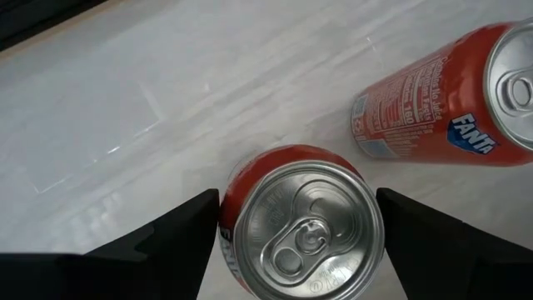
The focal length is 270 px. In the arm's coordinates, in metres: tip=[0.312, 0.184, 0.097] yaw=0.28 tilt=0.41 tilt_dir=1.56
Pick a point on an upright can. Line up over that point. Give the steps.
Upright can: at (301, 229)
Spot straight below the gripper: (293, 199)
Offset right in the picture ~ -0.002 m
Offset up in the picture ~ -0.007 m
Picture right, in the arm's axes = (cos(yaw), sin(yaw)) = (cos(0.28), sin(0.28)) = (0.961, 0.276)
Picture up, in the arm's axes = (-sin(yaw), cos(yaw)) = (-0.276, 0.961)
Move = offset right * picture right + offset up * picture up = -0.002 * (0.961, 0.276) + (-0.007) * (-0.276, 0.961) = (0.000, -0.007) m
New position = tip + move = (0.312, 0.184) + (0.000, -0.007) = (0.312, 0.177) m
Length of the move = sqrt(0.000**2 + (-0.007)**2) = 0.007 m
Lined up before moving (within 0.02 m)? 0.007 < 0.02, so yes
